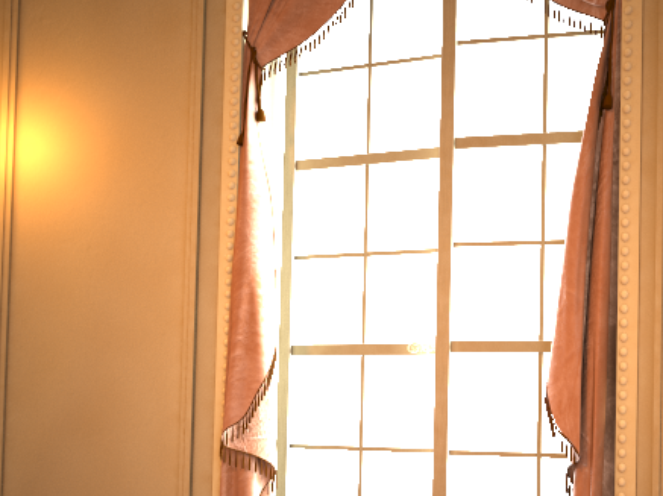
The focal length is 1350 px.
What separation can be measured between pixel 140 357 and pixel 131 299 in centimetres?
19

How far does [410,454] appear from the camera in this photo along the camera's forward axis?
4.21 meters

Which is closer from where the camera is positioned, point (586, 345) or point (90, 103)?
point (586, 345)

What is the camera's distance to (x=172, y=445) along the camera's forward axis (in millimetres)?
4342

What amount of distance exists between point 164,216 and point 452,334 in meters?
1.06

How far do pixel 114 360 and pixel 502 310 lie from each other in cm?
131

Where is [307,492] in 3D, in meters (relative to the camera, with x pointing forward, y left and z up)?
(4.41, 0.08, -0.81)

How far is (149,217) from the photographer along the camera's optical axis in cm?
447

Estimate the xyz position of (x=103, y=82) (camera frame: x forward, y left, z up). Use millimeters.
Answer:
(4576, 748, 541)

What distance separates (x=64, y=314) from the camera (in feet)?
14.8

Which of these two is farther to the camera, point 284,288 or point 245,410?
point 284,288

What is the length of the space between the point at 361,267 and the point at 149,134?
0.82 metres

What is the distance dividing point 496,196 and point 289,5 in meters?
0.92

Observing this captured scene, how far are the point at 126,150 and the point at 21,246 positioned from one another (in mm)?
474

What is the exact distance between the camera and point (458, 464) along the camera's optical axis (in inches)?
157

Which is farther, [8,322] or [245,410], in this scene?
[8,322]

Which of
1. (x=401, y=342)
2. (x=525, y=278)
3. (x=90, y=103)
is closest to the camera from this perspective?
(x=525, y=278)

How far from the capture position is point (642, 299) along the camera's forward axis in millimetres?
3550

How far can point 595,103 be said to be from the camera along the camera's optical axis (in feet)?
12.1

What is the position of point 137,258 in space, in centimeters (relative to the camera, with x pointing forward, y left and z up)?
(446, 63, -4)

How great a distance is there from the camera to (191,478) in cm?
431

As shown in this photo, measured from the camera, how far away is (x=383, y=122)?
14.5 feet

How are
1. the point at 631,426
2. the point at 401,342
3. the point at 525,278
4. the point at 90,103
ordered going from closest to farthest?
1. the point at 631,426
2. the point at 525,278
3. the point at 401,342
4. the point at 90,103
